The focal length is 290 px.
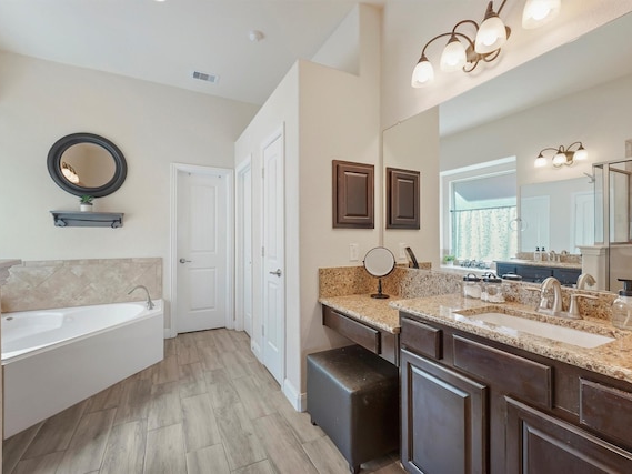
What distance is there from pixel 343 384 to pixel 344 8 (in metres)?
2.75

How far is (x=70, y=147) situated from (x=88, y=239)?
1006 millimetres

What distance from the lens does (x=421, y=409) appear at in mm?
1354

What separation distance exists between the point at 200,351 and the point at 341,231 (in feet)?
6.96

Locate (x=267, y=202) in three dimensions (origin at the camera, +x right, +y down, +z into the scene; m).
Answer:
(-0.46, -0.32, 2.62)

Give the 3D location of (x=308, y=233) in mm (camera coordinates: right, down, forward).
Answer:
(-62, -25, 2050)

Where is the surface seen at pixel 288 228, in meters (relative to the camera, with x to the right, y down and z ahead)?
(-0.22, -0.07, 2.16)

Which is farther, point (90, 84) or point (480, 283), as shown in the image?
point (90, 84)

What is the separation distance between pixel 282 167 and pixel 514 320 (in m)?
1.75

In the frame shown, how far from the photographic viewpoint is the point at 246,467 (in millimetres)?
1541

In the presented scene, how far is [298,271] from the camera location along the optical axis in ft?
6.65

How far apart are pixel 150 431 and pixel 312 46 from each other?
11.2 ft

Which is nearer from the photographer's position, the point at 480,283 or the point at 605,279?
the point at 605,279

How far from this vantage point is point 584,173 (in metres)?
1.34

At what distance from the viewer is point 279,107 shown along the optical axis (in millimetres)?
2333

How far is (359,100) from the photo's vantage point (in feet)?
7.48

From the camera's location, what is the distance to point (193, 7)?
2.24 meters

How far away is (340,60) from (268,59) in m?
0.83

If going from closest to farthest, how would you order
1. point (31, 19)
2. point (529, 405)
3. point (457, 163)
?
1. point (529, 405)
2. point (457, 163)
3. point (31, 19)

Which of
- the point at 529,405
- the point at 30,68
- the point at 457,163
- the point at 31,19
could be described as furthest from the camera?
the point at 30,68

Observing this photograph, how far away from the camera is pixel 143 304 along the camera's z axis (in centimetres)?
304

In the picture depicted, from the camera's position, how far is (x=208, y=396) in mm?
2208

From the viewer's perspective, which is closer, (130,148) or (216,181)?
(130,148)
